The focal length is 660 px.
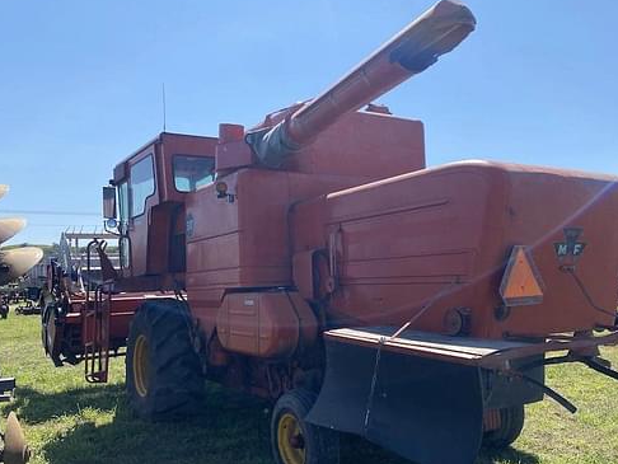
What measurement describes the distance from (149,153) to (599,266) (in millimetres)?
4599

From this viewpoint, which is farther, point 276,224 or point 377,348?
point 276,224

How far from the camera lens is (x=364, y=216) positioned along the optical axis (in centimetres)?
446

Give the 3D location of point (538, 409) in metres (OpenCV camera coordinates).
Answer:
(2.33, 1.81, 6.58)

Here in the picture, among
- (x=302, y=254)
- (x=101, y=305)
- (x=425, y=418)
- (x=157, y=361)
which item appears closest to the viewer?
(x=425, y=418)

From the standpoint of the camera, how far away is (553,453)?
518 centimetres

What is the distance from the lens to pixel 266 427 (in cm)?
607

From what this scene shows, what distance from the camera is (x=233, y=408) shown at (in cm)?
690

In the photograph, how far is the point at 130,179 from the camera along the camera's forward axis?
7.60m

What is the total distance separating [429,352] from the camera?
320cm

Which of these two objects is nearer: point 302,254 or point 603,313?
point 603,313

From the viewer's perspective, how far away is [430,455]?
135 inches

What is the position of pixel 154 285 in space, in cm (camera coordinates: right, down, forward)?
(-174, 60, 740)

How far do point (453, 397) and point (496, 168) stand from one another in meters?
1.27

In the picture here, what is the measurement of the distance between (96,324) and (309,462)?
12.3 ft

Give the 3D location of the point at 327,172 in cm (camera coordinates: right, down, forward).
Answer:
(15, -50, 549)

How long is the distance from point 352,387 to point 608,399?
13.9ft

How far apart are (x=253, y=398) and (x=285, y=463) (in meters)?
2.83

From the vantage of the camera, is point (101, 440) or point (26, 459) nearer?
point (26, 459)

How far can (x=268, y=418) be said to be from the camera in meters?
6.35

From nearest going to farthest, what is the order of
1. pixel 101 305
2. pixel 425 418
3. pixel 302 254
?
pixel 425 418
pixel 302 254
pixel 101 305

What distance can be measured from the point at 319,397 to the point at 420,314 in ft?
2.79

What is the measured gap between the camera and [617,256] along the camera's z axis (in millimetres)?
4143
